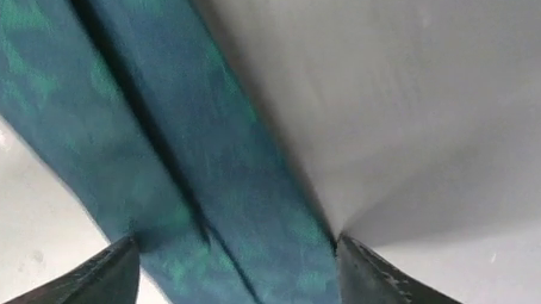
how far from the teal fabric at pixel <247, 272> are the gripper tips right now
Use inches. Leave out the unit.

0.5

